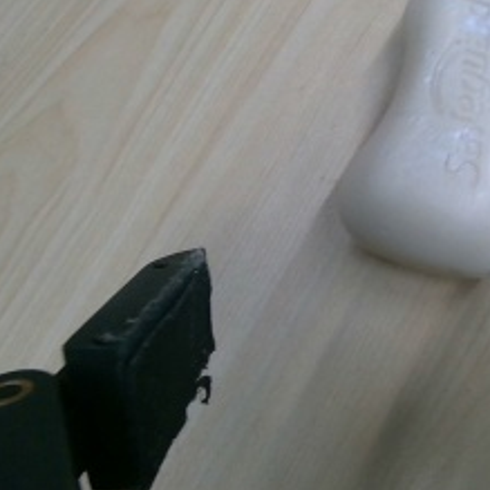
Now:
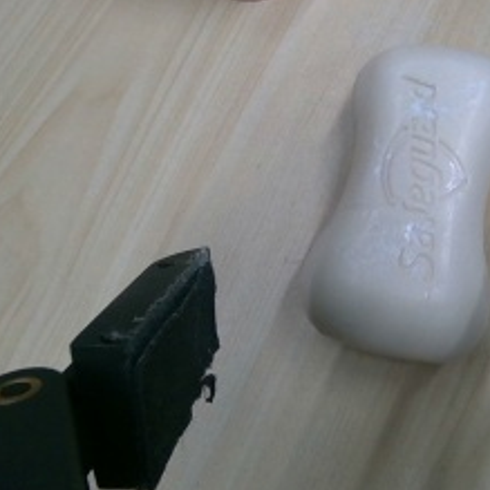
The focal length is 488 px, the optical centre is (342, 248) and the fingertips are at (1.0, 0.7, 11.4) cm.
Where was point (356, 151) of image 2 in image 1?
[405, 69]
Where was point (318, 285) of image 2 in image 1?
[359, 185]
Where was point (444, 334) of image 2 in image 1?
[485, 242]
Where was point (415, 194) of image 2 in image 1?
[464, 104]
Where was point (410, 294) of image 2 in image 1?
[454, 198]
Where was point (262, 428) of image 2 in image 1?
[287, 339]
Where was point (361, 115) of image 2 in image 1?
[412, 32]
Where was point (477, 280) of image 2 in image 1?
out of view
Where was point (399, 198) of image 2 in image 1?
[448, 106]
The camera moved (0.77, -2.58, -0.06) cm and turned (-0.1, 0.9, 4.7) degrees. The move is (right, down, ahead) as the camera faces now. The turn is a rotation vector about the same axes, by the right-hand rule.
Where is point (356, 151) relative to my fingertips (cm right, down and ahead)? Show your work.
Same point in image 1: (405, 69)
Lens distortion: small
Without the rotation = (405, 69) rotated by (0.1, -0.9, -4.7) degrees = (382, 64)
Parallax in y = 64 - 151 = -87 px
Pixels from centre = 64 - 248 = -184 px
Depth = (focal length * move down - pixels from centre * move ahead) / parallax = (488 * (-2.58) - (-184) * (-0.06)) / (-87) = (-1259.04 - 11.04) / (-87) = -1270.08 / (-87) = 14.6 cm
Right of the camera = (x - centre x) * depth / focal length = (356 - 342) * 14.6 / 488 = 0.4 cm
Down from the camera = (y - centre y) * depth / focal length = (151 - 248) * 14.6 / 488 = -2.9 cm
Offset = (right, down, depth) - fingertips = (0.4, -2.9, 14.6) - (1.0, 0.7, 11.4) = (-0.6, -3.6, 3.2) cm
Between the fingers? no
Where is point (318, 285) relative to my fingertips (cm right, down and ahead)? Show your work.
Same point in image 1: (359, 185)
Lens distortion: small
Without the rotation = (359, 185) rotated by (0.1, -0.9, -4.7) degrees = (346, 183)
Parallax in y = 183 - 285 = -102 px
Pixels from centre = 183 - 248 = -65 px
Depth = (focal length * move down - pixels from centre * move ahead) / parallax = (488 * (-2.58) - (-65) * (-0.06)) / (-102) = (-1259.04 - 3.9) / (-102) = -1262.94 / (-102) = 12.4 cm
Right of the camera = (x - centre x) * depth / focal length = (318 - 342) * 12.4 / 488 = -0.6 cm
Down from the camera = (y - centre y) * depth / focal length = (285 - 248) * 12.4 / 488 = 0.9 cm
Offset = (right, down, depth) - fingertips = (-0.6, 0.9, 12.4) - (1.0, 0.7, 11.4) = (-1.6, 0.2, 1.0) cm
Between the fingers? maybe
